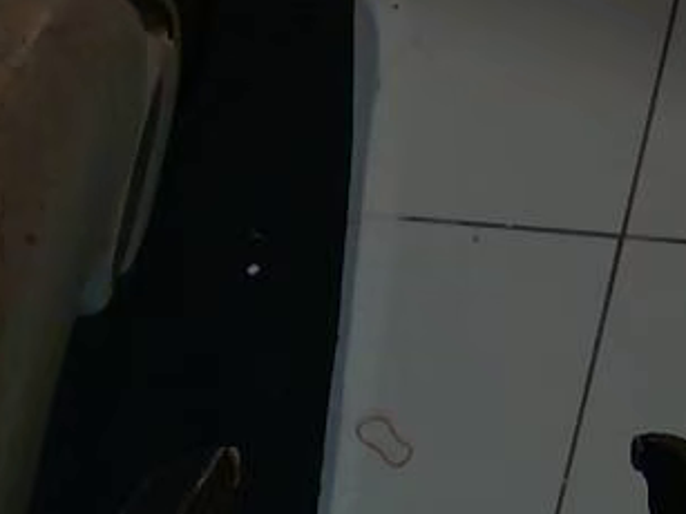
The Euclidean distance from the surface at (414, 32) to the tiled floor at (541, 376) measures 10.6 inches.
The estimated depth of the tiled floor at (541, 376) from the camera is 26.9 inches.
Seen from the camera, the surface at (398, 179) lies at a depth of 24.4 inches.
